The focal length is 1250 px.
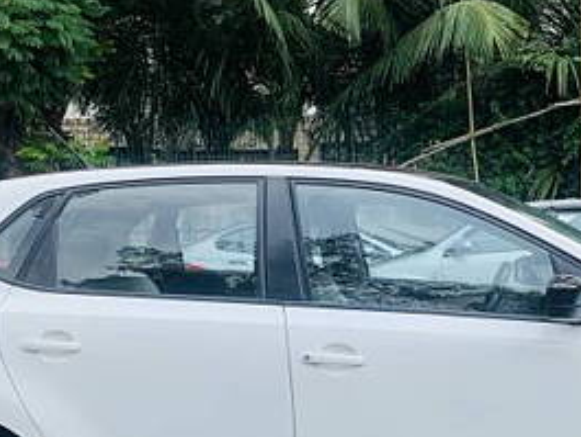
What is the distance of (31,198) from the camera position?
5.04 metres

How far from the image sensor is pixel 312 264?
469 cm

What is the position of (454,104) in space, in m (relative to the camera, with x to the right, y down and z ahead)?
(2.39, -1.66, 18.11)

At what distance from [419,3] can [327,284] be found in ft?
45.7

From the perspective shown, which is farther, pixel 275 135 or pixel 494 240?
pixel 275 135

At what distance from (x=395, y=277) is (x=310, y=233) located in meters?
0.37

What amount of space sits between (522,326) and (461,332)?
22 cm

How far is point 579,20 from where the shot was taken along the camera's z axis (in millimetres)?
18001

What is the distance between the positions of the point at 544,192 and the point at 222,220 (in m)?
13.6

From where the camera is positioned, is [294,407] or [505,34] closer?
[294,407]

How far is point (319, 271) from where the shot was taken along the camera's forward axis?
4.68m

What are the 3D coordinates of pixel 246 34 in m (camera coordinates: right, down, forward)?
(-0.63, -2.71, 18.66)

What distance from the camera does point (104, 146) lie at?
19143mm

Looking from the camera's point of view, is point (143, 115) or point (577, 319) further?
point (143, 115)

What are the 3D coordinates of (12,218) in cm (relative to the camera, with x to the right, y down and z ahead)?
(-108, 0, 500)

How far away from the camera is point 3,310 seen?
4.80 m

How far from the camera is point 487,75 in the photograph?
17.8 meters

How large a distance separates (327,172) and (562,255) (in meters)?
0.96

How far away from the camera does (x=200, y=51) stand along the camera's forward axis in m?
19.0

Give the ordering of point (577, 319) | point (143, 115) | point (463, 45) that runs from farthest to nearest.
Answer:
1. point (143, 115)
2. point (463, 45)
3. point (577, 319)

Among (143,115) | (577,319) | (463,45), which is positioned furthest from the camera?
(143,115)

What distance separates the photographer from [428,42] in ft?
55.7

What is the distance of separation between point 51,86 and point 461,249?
13.0 m
